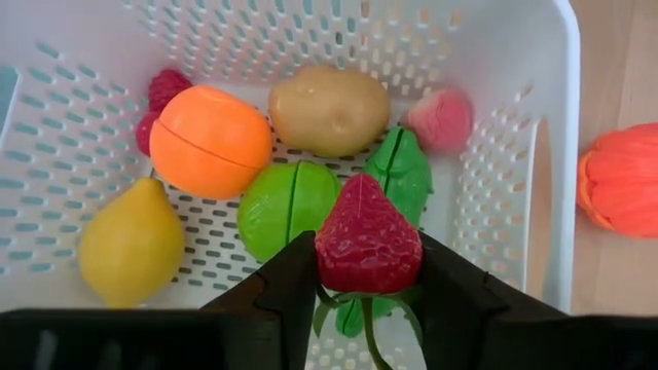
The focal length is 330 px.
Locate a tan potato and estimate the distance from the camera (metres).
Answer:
(329, 109), 0.147 metres

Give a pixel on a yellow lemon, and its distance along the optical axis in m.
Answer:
[131,247], 0.138 m

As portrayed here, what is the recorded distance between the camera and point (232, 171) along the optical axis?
13.8cm

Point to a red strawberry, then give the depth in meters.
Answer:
[367, 245], 0.081 meters

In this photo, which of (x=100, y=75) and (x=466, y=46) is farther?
(x=100, y=75)

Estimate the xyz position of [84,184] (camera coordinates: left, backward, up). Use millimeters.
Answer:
(114, -151, 2)

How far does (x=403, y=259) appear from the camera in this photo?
8.1 cm

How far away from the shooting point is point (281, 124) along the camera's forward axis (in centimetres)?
15.4

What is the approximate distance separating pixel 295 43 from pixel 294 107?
2.8 centimetres

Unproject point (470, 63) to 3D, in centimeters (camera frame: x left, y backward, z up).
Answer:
(-5.7, -13.7, 5.2)

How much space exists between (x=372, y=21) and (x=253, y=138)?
6.7 cm

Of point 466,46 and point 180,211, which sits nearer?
point 466,46

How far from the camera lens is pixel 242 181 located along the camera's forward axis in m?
0.144

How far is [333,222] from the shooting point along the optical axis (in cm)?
8.8

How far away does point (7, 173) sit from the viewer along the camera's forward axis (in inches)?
4.82

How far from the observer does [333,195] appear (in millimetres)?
142

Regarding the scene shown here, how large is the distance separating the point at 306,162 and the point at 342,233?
0.232 ft

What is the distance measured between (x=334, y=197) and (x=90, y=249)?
106 millimetres

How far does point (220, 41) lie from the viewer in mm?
154

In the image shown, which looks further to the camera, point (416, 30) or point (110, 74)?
point (110, 74)
